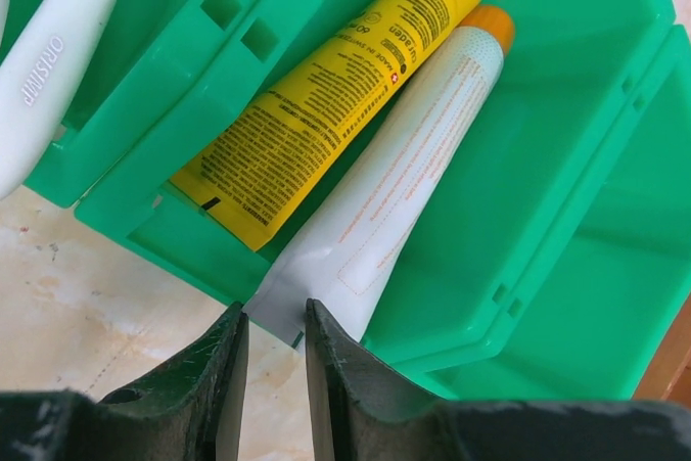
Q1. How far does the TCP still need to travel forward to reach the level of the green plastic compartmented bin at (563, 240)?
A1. 0.8 inches

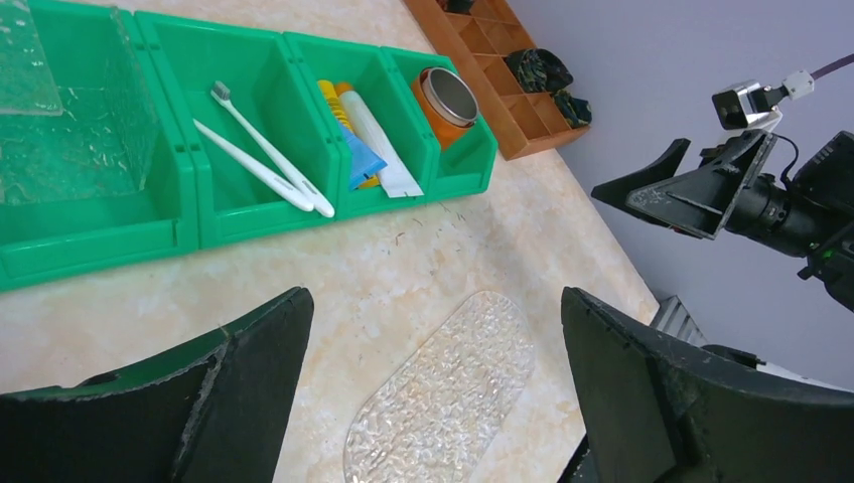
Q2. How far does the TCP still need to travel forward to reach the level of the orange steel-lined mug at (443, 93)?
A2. 15.4 inches

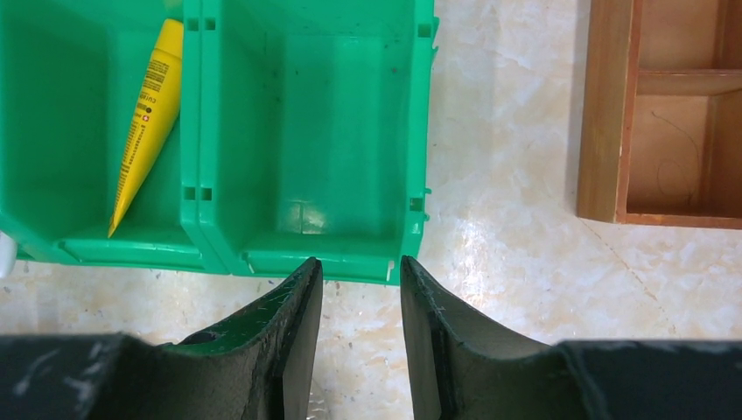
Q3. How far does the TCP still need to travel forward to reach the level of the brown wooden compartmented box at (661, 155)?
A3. 4.6 inches

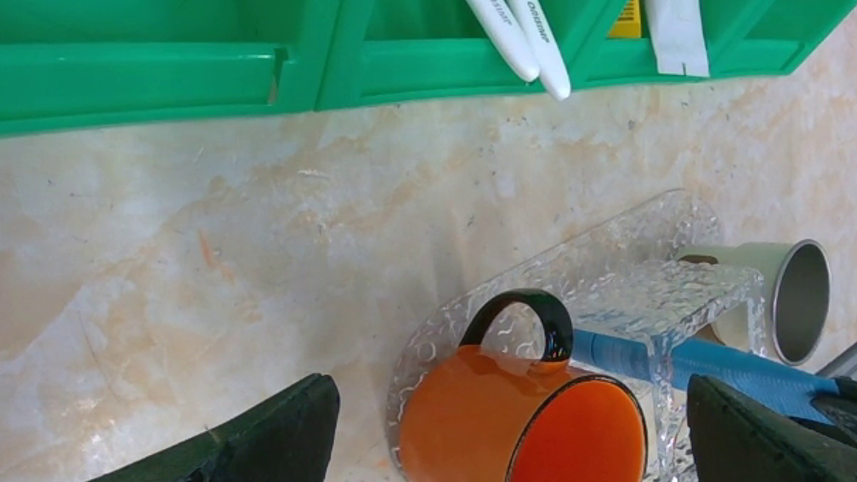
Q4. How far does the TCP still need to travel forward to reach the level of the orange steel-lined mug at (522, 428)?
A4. 1.3 inches

